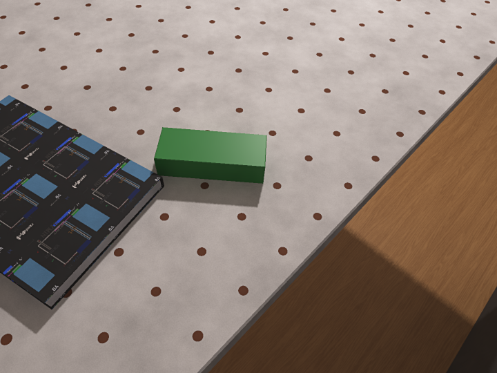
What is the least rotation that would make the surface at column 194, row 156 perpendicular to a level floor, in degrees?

90

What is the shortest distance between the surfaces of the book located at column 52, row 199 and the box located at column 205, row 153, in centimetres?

0.7

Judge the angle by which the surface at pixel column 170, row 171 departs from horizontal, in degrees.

90

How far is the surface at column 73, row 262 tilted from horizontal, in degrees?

0

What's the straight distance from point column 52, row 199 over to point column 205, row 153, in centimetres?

16.3

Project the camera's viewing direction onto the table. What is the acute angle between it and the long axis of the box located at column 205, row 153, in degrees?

89

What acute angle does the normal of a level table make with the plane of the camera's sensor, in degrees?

54

